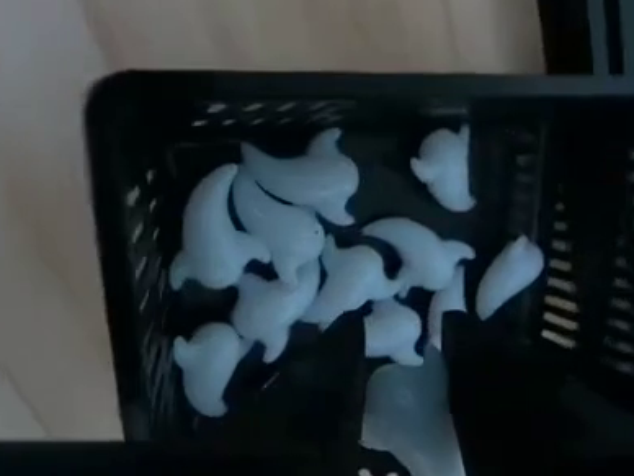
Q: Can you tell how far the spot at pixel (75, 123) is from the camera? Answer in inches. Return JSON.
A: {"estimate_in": 5.2}
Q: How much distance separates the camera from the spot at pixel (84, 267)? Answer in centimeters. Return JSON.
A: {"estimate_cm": 14.2}
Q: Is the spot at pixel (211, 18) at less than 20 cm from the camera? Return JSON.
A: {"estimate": true}
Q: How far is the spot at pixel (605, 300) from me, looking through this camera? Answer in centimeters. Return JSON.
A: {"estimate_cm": 17.4}
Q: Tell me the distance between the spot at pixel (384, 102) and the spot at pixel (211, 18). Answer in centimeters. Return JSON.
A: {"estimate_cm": 5.5}
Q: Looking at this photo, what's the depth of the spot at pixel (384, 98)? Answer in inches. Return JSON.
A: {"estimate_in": 4.2}
